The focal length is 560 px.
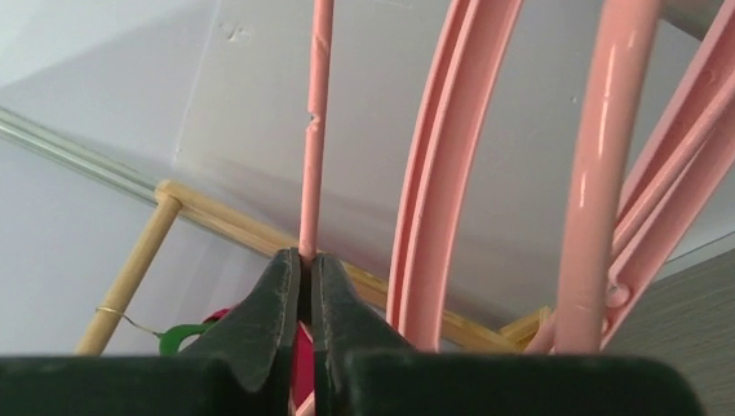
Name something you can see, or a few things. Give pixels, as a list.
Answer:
- thin pink hanger bar [318,76]

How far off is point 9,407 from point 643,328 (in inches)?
28.79

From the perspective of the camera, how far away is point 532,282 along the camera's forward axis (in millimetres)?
791

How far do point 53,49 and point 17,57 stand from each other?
0.235 ft

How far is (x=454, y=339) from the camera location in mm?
819

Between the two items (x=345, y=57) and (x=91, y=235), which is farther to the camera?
(x=91, y=235)

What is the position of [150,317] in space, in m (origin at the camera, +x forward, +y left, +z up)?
(0.751, 0.301, -0.151)

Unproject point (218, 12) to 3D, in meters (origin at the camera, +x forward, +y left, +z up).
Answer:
(0.565, 0.155, 0.204)

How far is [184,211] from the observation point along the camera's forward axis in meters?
0.734

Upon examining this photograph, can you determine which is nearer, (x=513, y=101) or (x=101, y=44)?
(x=513, y=101)

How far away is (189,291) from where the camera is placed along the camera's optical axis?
0.798 metres

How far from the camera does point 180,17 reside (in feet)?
1.912

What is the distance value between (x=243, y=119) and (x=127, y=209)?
28.2 cm

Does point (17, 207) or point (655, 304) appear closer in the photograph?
point (655, 304)

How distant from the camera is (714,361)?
56.8cm

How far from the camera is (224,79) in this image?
2.093 feet

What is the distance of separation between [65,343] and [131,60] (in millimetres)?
376

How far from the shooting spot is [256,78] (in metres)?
0.624
